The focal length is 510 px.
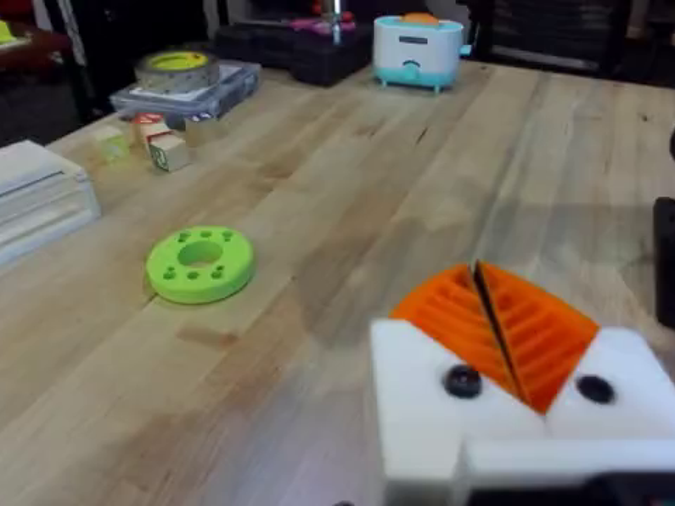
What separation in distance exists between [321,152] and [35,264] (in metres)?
0.331

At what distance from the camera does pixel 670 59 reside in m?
1.621

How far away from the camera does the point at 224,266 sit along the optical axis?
1.401ft

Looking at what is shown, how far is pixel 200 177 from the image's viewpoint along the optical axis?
0.585 metres

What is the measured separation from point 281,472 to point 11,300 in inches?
11.03

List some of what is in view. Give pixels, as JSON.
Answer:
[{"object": "ring", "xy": [198, 263]}]

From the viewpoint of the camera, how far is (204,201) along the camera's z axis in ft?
1.785

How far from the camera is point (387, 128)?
27.07 inches

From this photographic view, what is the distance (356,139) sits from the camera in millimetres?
664

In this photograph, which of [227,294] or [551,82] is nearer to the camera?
[227,294]

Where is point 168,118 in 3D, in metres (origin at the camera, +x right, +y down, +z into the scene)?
(-0.222, -0.176, 0.680)

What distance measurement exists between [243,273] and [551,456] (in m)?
0.364

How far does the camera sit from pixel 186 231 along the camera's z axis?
0.466 meters

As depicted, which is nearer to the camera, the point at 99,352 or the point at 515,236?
the point at 99,352

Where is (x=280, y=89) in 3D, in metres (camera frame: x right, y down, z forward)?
(-0.089, -0.257, 0.809)

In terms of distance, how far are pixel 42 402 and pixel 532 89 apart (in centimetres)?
77.3

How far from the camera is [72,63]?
2596 mm
